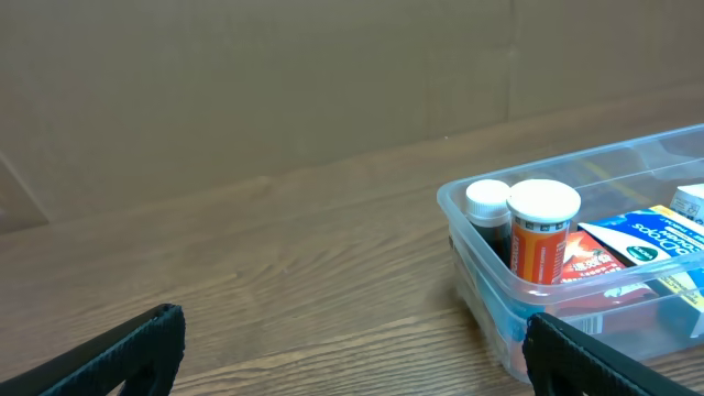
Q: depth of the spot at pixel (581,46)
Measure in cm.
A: ~59.6 cm
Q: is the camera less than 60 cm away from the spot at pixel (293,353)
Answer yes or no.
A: yes
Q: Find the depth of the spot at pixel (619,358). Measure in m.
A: ~0.068 m
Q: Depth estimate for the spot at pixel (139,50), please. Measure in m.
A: ~0.487 m
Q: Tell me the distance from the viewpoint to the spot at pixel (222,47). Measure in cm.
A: ~50.1 cm
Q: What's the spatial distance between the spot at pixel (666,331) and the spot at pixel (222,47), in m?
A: ~0.558 m
